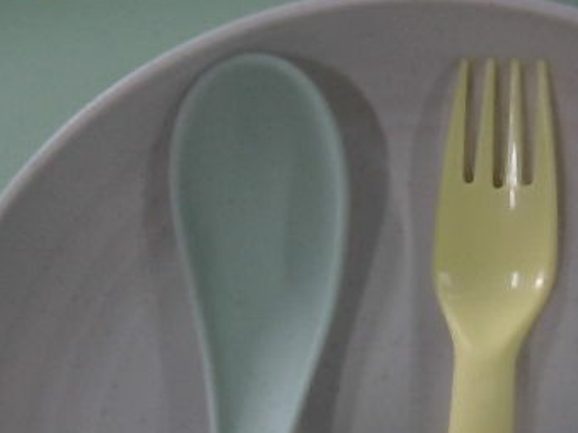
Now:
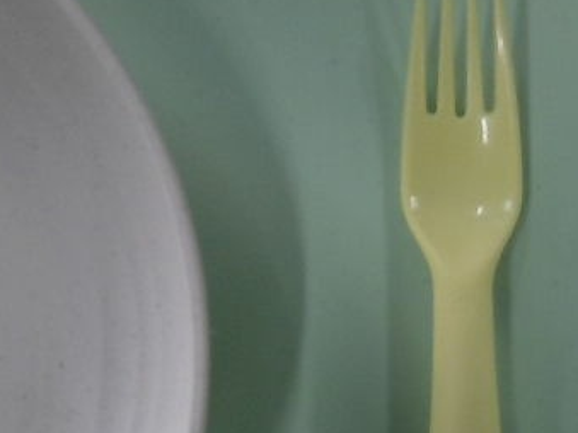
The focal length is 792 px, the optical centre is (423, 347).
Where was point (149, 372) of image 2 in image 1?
out of view
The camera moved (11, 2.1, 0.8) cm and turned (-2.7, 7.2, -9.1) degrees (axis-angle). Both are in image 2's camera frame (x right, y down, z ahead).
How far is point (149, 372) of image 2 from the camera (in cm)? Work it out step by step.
In image 1: out of view, so can't triangulate
Estimated depth ≈ 15.8 cm
